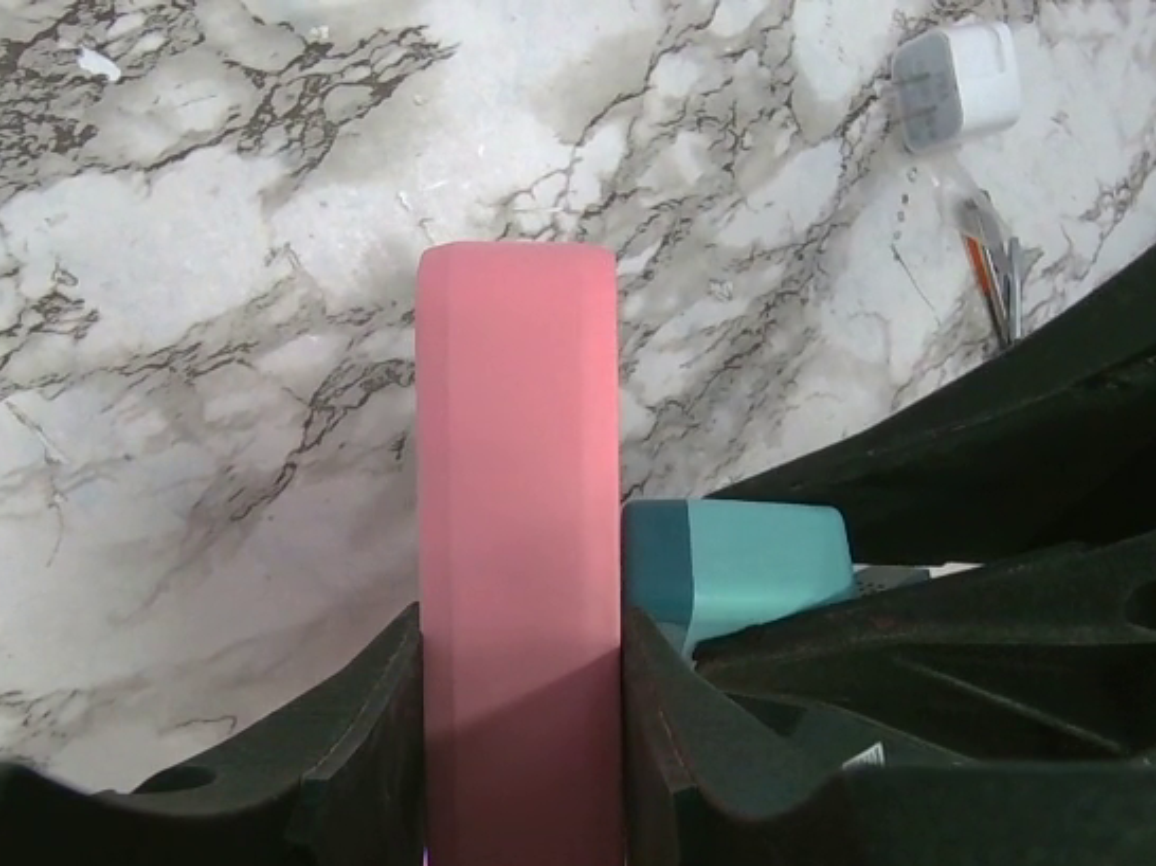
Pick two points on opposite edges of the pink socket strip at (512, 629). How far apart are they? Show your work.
Physical size ≈ 2.9 cm
Edge pixels: (425, 631), (619, 628)
Apparent size = √((619 - 425)² + (631 - 628)²) = 194 px
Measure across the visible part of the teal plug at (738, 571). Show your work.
Physical size ≈ 2.5 cm
Edge pixels: (738, 502), (738, 629)
Apparent size = 629 - 502 = 127 px
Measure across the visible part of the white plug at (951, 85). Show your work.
Physical size ≈ 4.6 cm
Edge pixels: (899, 95), (1016, 74)
Apparent size = √((1016 - 899)² + (95 - 74)²) = 119 px
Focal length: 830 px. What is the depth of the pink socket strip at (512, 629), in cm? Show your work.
Distance = focal length × physical size / apparent size = 830 × 2.9 / 194 = 12.4 cm
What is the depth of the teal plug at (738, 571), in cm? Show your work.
Distance = focal length × physical size / apparent size = 830 × 2.5 / 127 = 16.3 cm
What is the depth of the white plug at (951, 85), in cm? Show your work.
Distance = focal length × physical size / apparent size = 830 × 4.6 / 119 = 32.1 cm
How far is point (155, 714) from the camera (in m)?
0.201
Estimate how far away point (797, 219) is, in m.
0.308
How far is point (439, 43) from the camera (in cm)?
23.2
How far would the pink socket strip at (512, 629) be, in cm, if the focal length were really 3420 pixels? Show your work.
Distance = focal length × physical size / apparent size = 3420 × 2.9 / 194 = 51.1 cm
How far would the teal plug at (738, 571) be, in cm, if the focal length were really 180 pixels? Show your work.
Distance = focal length × physical size / apparent size = 180 × 2.5 / 127 = 3.5 cm
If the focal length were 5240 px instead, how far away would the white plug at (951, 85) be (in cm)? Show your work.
Distance = focal length × physical size / apparent size = 5240 × 4.6 / 119 = 202.6 cm
